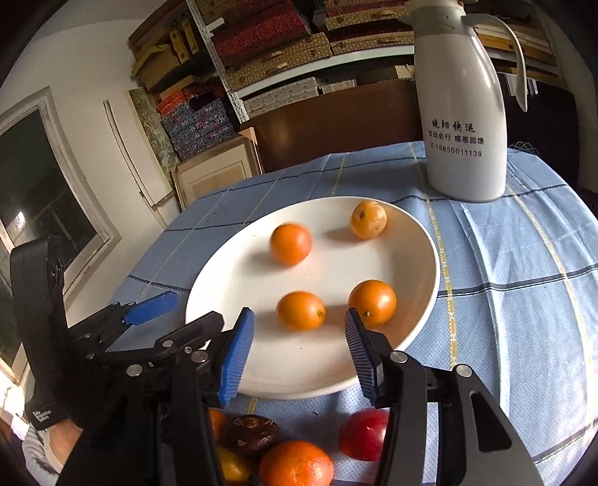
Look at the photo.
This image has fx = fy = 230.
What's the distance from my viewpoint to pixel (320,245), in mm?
About 276 millimetres from the camera.
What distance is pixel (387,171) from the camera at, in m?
Maybe 0.384 metres.
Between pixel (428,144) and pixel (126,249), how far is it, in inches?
About 56.5 inches apart.
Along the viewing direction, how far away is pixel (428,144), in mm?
It's roughly 267 millimetres from the lens.
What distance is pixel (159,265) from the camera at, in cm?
40.7 centimetres or so.
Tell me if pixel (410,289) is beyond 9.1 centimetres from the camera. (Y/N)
Y
